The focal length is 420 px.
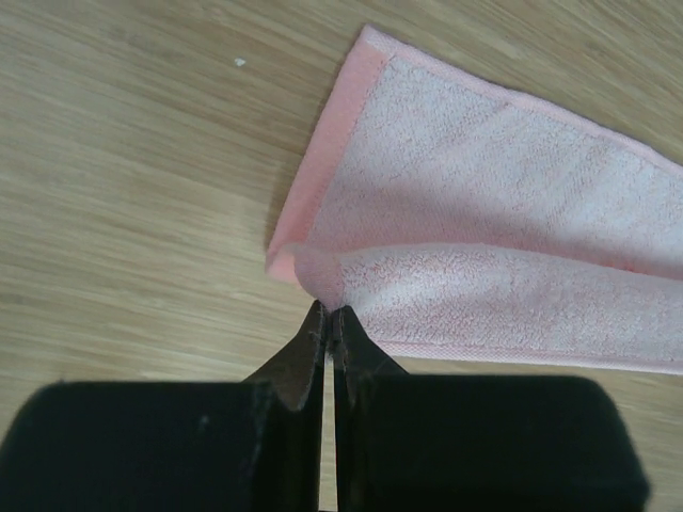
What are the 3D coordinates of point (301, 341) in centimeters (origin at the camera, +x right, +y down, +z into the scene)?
(-1.0, 2.0, 10.2)

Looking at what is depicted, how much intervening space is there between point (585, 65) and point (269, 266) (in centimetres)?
18.4

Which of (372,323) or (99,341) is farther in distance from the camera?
(99,341)

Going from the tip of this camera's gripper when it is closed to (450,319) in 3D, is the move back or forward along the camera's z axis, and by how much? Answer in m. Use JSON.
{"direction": "forward", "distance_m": 0.048}

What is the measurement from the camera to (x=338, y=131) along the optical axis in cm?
19.2

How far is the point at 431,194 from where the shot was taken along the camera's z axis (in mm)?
214

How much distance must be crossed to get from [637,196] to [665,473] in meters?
0.35

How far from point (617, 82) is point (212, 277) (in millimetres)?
227

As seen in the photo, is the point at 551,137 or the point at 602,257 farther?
the point at 602,257

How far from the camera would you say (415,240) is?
8.71 inches

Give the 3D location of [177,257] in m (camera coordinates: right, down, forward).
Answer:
(-0.083, 0.000, 0.210)

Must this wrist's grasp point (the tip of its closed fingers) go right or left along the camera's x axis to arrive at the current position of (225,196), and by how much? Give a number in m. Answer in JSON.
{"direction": "left", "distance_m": 0.052}

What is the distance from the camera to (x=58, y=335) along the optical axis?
220mm

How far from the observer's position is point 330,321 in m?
0.12

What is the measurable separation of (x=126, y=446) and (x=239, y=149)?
0.571ft

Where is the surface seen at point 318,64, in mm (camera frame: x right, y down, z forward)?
(-10, -83, 178)

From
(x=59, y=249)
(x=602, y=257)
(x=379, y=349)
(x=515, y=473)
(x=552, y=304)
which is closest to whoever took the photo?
(x=515, y=473)

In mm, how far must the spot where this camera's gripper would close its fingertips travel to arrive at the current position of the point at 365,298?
26

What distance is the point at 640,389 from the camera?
341 millimetres

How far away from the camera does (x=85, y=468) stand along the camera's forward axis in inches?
1.16

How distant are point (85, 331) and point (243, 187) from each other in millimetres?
118

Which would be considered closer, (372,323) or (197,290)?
(372,323)

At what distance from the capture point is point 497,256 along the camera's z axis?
0.21 meters

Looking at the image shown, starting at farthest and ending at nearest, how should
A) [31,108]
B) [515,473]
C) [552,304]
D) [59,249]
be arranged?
1. [552,304]
2. [59,249]
3. [31,108]
4. [515,473]

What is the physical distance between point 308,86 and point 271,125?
23 mm

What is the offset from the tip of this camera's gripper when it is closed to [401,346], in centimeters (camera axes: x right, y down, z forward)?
(3.1, 2.2, 4.3)

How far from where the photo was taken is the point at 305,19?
16.9 cm
